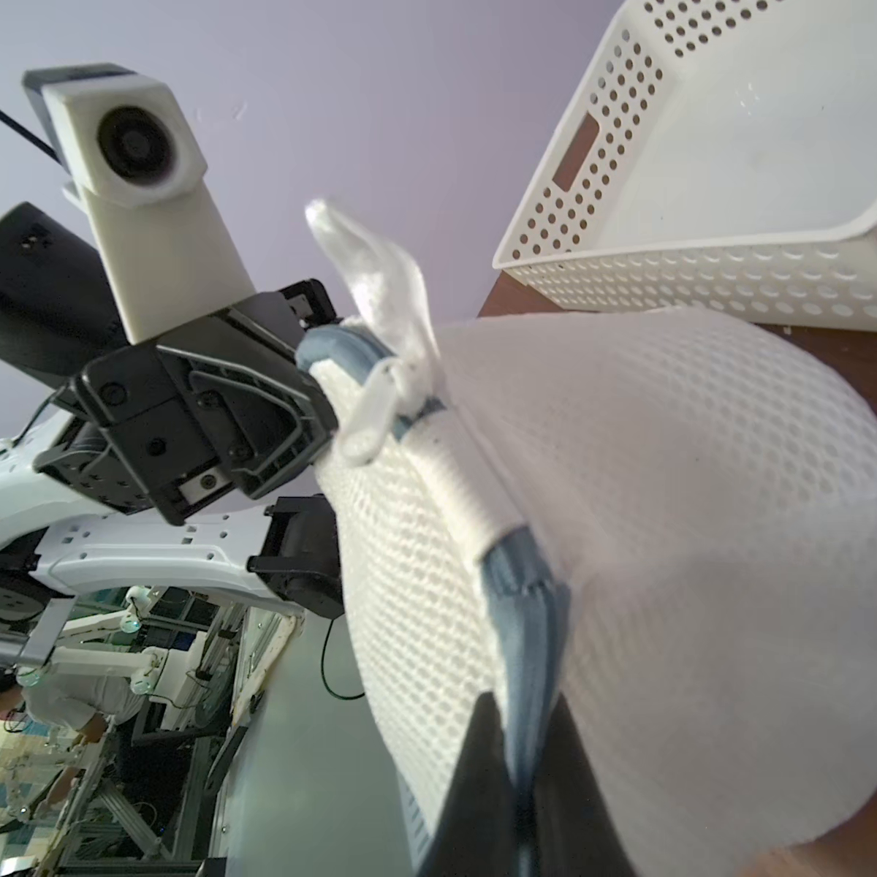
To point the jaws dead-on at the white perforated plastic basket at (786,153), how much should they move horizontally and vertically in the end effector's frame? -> right by 7.3 in; up by 4.0 in
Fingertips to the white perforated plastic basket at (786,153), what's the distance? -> approximately 14.6 in
